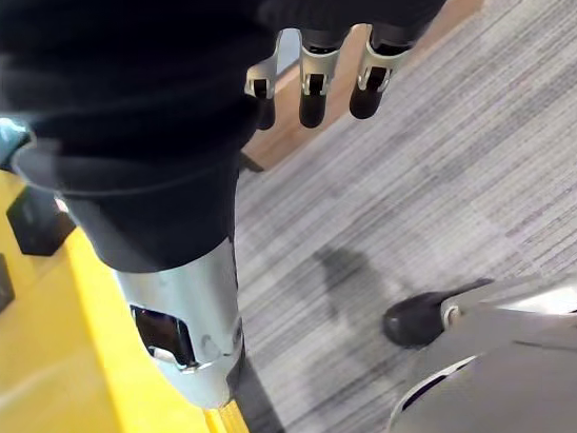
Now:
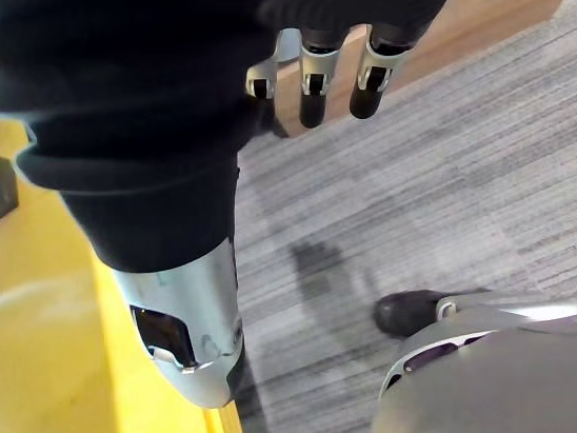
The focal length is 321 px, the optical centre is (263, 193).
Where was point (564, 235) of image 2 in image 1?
[546, 209]
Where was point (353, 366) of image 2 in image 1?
[375, 386]
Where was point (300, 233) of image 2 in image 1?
[296, 260]
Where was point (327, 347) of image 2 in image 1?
[347, 372]
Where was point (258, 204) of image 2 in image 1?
[249, 242]
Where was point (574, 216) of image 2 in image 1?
[551, 189]
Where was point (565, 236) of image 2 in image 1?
[548, 210]
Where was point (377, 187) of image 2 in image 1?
[358, 200]
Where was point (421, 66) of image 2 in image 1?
hidden
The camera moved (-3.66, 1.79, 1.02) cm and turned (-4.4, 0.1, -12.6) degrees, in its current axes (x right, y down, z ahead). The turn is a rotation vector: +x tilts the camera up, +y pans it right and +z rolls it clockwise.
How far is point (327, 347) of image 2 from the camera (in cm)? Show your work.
Same point in image 1: (347, 372)
Lens distortion: small
Without the rotation = (347, 372) rotated by (4.4, -0.1, 12.6) degrees = (306, 354)
Disparity in x = 306 - 327 = -21 px
Pixels from centre = 306 - 263 = 43 px
Depth = (focal length * move right - pixels from centre * move ahead) / disparity = (321 * (-3.66) - 43 * 1.02) / (-21) = (-1174.86 - 43.86) / (-21) = -1218.72 / (-21) = 58.0 cm
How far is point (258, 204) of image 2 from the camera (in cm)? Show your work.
Same point in image 1: (249, 242)
Lens distortion: small
Without the rotation = (249, 242) rotated by (4.4, -0.1, 12.6) degrees = (241, 213)
Disparity in x = 241 - 258 = -17 px
Pixels from centre = 241 - 263 = -22 px
Depth = (focal length * move right - pixels from centre * move ahead) / disparity = (321 * (-3.66) - (-22) * 1.02) / (-17) = (-1174.86 - (-22.44)) / (-17) = -1152.42 / (-17) = 67.8 cm
